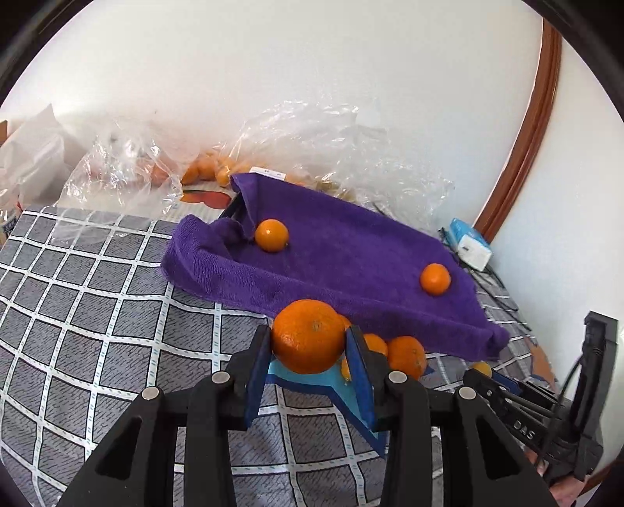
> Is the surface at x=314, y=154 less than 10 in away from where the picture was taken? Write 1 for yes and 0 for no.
0
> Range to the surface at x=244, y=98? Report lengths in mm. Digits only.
335
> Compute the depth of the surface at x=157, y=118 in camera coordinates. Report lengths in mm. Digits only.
315
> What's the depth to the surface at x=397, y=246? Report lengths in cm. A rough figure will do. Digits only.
36
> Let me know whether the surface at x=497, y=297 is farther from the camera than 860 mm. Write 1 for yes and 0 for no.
0
